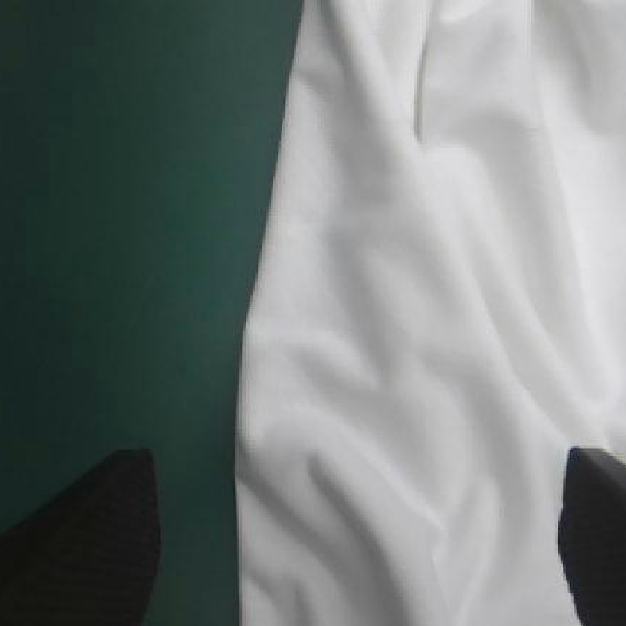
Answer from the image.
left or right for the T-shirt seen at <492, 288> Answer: Right.
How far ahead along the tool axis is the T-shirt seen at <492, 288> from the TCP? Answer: Approx. 12 cm.
